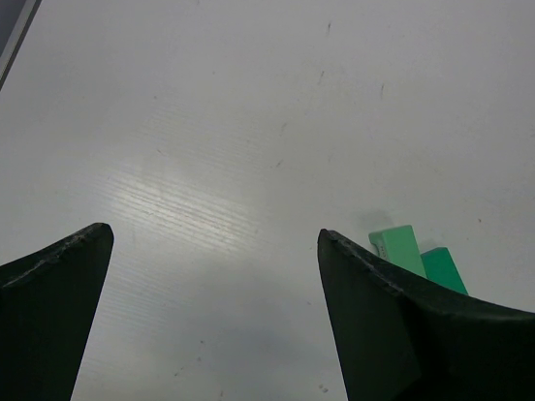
For the fingers to line up with the green block at x=396, y=244, the hand should shift 155 mm to the right.
The forward offset of the green block at x=396, y=244 from the gripper's fingertips along the approach axis is 98 mm.
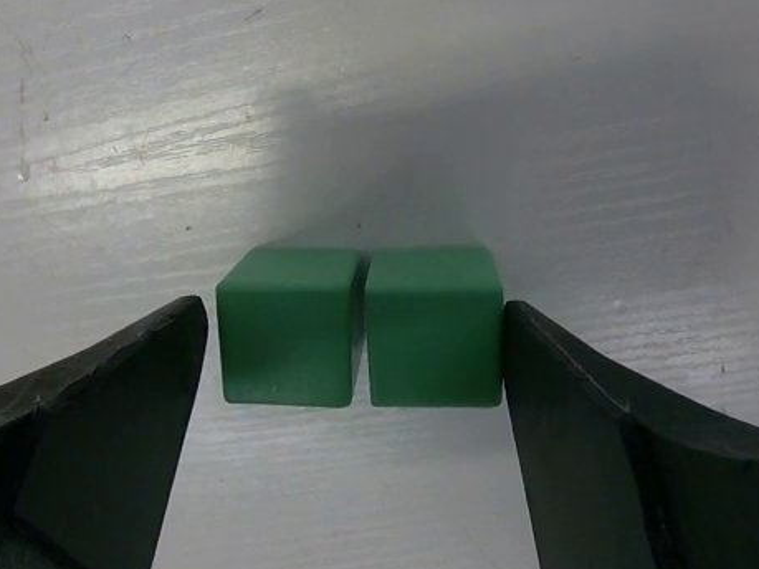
For the fingers to line up with the green block at x=435, y=298, the hand should shift 19 mm to the right.
